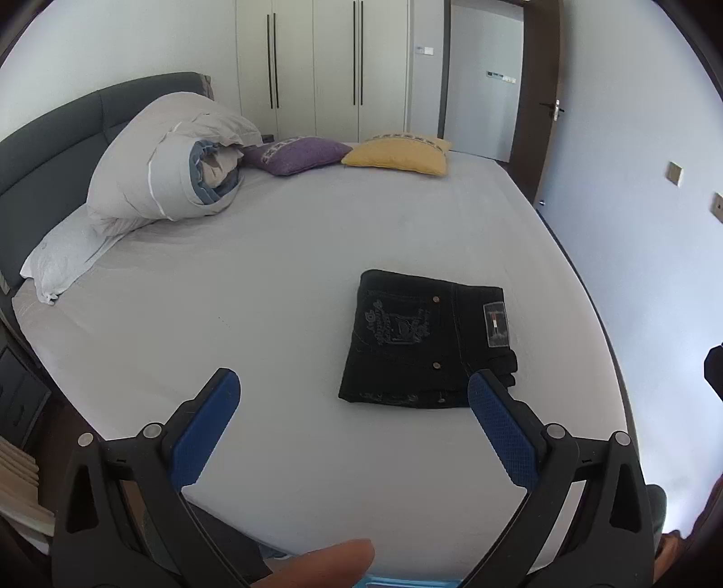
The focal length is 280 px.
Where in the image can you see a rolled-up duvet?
[167,158]

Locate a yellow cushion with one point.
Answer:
[398, 154]

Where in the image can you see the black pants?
(429, 339)

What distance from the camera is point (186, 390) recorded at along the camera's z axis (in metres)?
0.425

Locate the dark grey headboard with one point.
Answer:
[50,136]

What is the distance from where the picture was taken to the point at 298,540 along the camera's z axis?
0.266 m

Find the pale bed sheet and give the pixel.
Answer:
(271, 281)

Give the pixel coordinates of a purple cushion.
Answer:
(298, 154)
